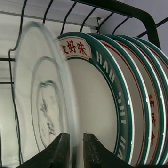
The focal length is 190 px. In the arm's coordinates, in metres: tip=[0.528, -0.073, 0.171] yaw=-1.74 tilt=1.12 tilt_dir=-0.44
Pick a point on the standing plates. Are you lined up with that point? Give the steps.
Standing plates: at (150, 92)
Going straight down, the gripper lands at: (27, 142)
Error right in the image ≈ 0.063 m
Error up in the image ≈ 0.040 m
Image right, in the arm's axes = (cos(yaw), sin(yaw)) = (cos(-1.74), sin(-1.74)) = (-0.168, -0.986)
Image up, in the arm's axes = (-sin(yaw), cos(yaw)) = (0.986, -0.168)
Move = error right × image right + error up × image up = 0.063 × (-0.168, -0.986) + 0.040 × (0.986, -0.168) = (0.029, -0.069) m
Goal = tip + move = (0.528, -0.073) + (0.029, -0.069) = (0.557, -0.142) m
Distance to move = √(0.029² + (-0.069)²) = 0.075 m
Lined up (within 0.02 m)? 0.075 ≥ 0.02, so no
